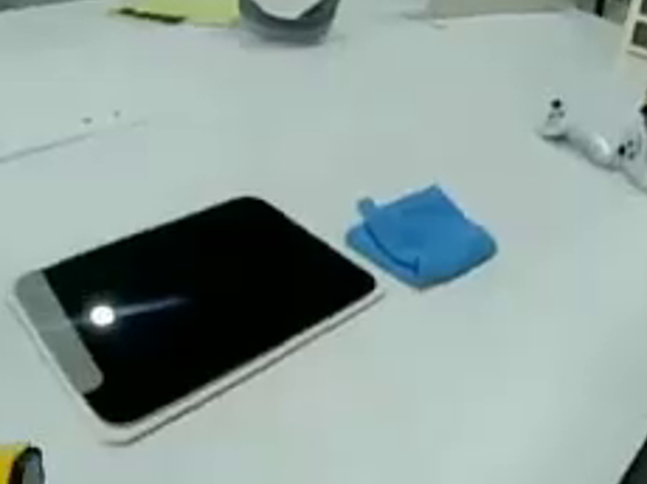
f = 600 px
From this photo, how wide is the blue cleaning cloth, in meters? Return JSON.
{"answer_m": 0.094}
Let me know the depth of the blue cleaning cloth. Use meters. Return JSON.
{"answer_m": 0.493}
